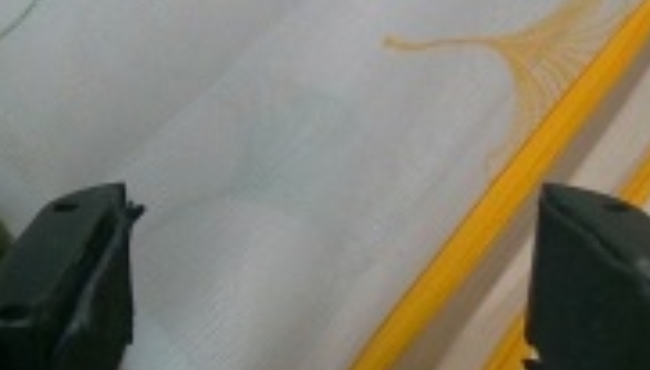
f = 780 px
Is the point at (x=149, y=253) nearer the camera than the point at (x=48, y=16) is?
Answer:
yes
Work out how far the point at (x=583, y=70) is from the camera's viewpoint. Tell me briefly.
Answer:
Looks like 17.6 centimeters.
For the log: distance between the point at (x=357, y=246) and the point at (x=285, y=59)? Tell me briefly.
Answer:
About 4.8 centimeters.
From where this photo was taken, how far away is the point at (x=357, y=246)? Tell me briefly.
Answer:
Roughly 15.6 centimeters from the viewpoint.
